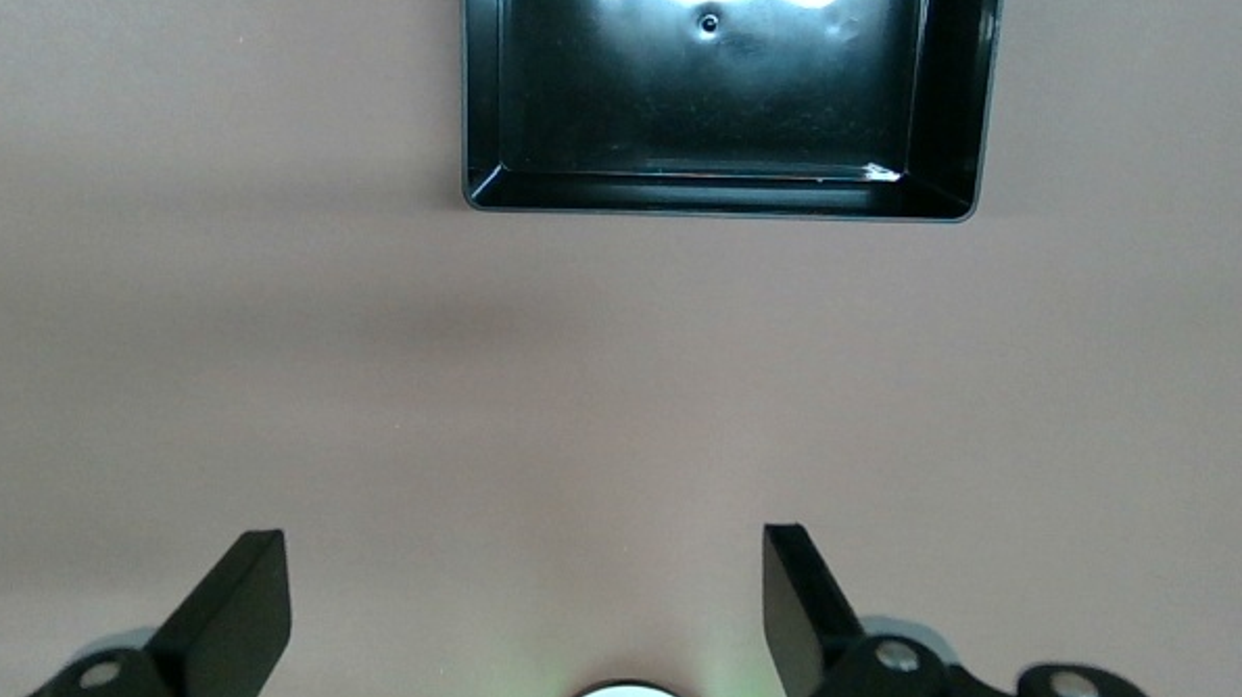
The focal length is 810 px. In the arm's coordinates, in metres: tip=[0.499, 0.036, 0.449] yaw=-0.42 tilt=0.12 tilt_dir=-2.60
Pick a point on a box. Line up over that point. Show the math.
Box: pixel (485, 17)
Where the gripper would land: (597, 215)
Gap right in the picture: about -0.077 m
Gap up in the picture: about 0.129 m
Picture right, in the arm's axes = (cos(yaw), sin(yaw)) = (cos(-0.42), sin(-0.42)) = (0.913, -0.408)
Picture up, in the arm's axes = (-sin(yaw), cos(yaw)) = (0.408, 0.913)
Move = gap right * picture right + gap up * picture up = -0.077 * (0.913, -0.408) + 0.129 * (0.408, 0.913) = (-0.018, 0.149) m
Goal = tip + move = (0.499, 0.036) + (-0.018, 0.149) = (0.481, 0.185) m
Distance to move = sqrt((-0.018)^2 + 0.149^2) = 0.150 m
Lined up before moving (within 0.02 m)? 0.150 >= 0.02, so no
